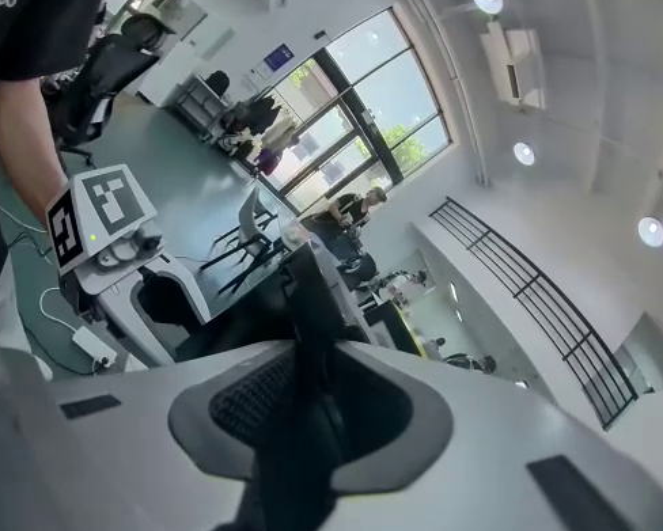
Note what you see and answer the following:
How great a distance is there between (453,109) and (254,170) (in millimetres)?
4590

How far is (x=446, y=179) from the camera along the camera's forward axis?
4633 mm

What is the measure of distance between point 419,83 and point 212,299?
5349mm

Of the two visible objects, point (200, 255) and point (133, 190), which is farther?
point (200, 255)

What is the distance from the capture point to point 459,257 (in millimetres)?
4274

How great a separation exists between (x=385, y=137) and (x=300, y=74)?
2.216m

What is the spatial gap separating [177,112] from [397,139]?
446.7 centimetres

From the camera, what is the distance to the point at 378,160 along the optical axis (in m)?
4.309

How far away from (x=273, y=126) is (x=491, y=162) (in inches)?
206.38

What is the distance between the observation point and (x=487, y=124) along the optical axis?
3446 mm

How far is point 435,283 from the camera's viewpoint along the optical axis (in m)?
5.493

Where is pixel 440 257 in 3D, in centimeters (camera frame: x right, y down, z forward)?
(268.1, -15.8, 476.4)

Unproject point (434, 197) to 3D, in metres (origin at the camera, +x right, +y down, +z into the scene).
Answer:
(2.700, -1.712, 4.903)

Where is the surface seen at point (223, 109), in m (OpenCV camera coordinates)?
(-1.771, -2.568, 2.548)

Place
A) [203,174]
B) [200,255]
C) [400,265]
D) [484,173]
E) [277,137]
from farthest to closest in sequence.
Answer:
1. [400,265]
2. [484,173]
3. [277,137]
4. [203,174]
5. [200,255]

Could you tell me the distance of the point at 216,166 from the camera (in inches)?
107.53

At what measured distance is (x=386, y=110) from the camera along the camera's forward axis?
357.2cm

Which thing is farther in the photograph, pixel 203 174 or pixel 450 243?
pixel 450 243

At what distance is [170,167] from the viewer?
1.792 metres

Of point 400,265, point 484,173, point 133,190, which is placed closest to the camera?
point 133,190

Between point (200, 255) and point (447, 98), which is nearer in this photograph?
point (200, 255)

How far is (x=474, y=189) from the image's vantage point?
4675mm

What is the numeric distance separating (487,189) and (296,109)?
4980mm
